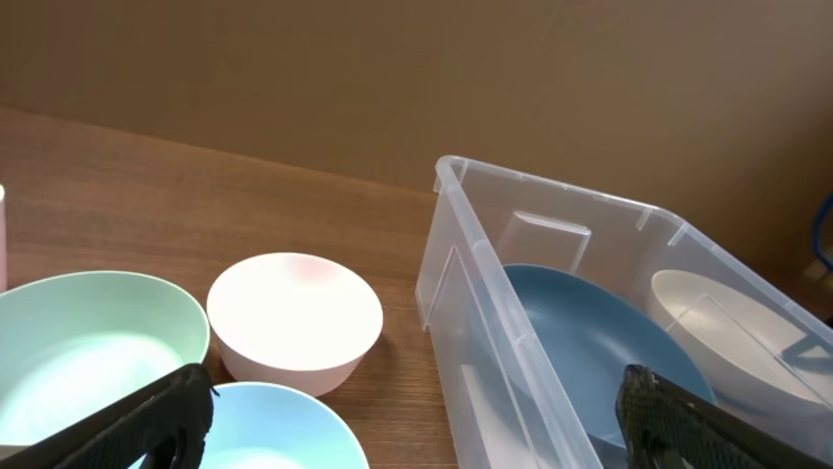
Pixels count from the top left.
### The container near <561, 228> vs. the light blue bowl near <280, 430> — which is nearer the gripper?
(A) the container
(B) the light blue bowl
(B)

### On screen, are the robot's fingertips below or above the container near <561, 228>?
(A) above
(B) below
(B)

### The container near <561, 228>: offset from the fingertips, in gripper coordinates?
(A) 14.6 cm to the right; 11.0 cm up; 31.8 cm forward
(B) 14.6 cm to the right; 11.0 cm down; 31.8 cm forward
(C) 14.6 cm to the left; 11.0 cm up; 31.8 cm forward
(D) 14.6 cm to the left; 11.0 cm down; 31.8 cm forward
(B)

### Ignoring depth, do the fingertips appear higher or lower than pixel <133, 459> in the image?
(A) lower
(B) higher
(B)

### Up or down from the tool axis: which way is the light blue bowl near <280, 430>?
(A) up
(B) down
(B)

